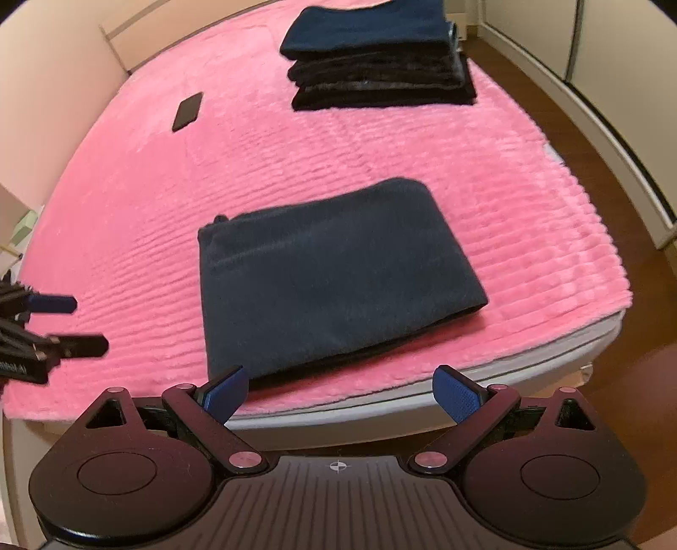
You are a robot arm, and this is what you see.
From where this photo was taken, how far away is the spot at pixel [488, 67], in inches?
That's 51.7 inches.
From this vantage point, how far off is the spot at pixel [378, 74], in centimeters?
It's roughly 46.5 centimeters from the lens.
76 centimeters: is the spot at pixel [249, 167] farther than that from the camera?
No.
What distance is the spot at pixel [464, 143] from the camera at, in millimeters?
About 410 millimeters.
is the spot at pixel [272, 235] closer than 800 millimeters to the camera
Yes.
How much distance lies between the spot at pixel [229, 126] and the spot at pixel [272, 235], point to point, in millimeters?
I'd say 385 millimeters.
